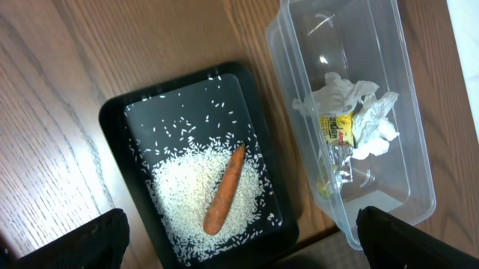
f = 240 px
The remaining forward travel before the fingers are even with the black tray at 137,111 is 0.227 metres.
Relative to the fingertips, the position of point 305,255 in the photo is lower.
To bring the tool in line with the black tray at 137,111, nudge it left.
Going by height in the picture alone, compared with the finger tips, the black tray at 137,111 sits higher.
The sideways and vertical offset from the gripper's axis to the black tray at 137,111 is 0.136 metres left and 0.040 metres down.
